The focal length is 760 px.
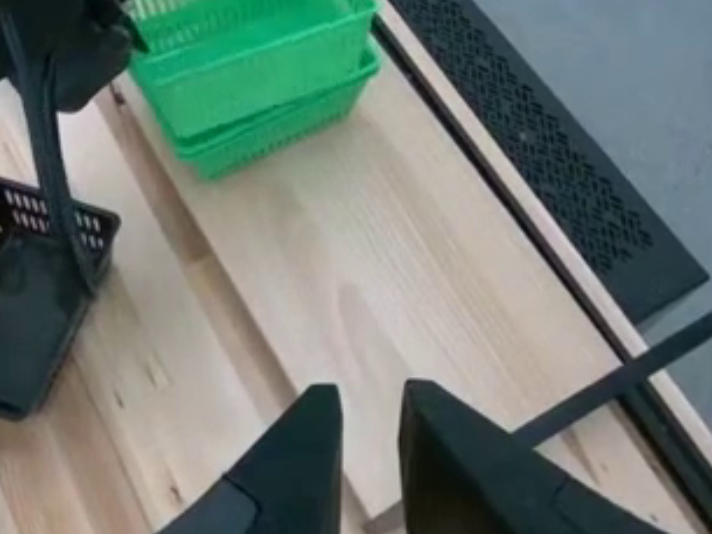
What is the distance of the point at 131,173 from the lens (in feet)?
1.971

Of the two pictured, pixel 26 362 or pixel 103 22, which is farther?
pixel 26 362

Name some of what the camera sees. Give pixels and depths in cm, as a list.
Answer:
- shelf [479, 306]: 52.6 cm

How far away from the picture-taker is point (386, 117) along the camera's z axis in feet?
1.924

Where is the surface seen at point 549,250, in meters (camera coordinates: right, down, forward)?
(0.141, -0.011, 0.572)

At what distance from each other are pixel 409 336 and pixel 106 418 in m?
0.217

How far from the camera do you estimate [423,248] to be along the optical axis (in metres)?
0.542

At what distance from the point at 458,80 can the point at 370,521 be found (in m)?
0.672

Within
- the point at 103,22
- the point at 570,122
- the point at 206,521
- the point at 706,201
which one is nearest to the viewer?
the point at 206,521

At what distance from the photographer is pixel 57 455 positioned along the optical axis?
50.1 centimetres

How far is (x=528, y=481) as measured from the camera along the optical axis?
0.246ft

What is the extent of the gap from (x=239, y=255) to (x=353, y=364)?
11.2 centimetres

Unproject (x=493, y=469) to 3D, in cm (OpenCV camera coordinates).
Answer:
(1.4, 2.1, 7.7)

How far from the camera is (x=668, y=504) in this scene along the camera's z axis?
1.712 feet

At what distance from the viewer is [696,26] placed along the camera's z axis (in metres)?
1.848

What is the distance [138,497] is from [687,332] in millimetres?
349

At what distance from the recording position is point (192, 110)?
48.8 cm
